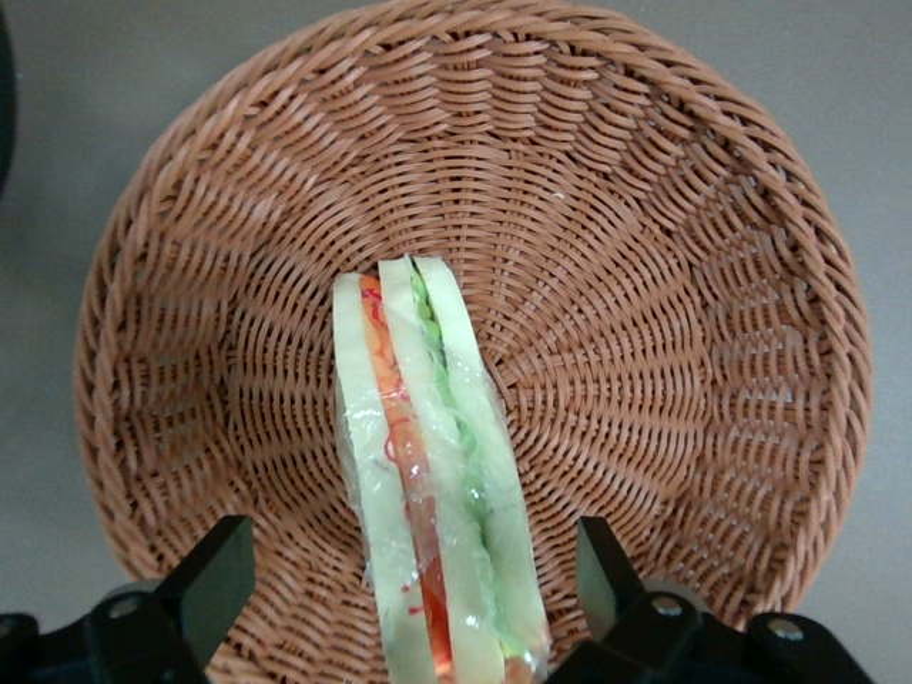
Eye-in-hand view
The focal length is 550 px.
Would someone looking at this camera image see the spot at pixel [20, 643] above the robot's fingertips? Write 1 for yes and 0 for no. 0
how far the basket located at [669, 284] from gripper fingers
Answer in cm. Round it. ~15 cm
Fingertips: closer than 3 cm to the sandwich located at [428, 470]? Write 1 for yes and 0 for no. 1
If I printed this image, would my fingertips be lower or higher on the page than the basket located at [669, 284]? lower
